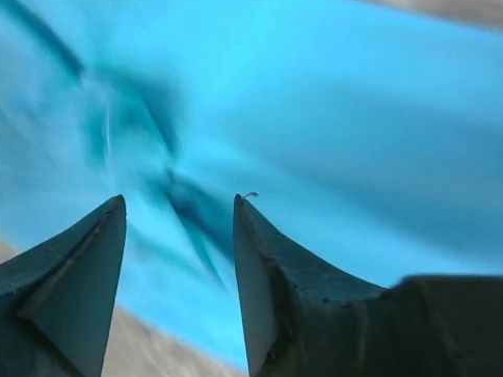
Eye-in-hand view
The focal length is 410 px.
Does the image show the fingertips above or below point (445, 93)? below
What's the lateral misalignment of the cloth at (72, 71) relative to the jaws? left: 5.6 cm
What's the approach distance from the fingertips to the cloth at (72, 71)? 8.3 cm
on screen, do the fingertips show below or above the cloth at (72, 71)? below
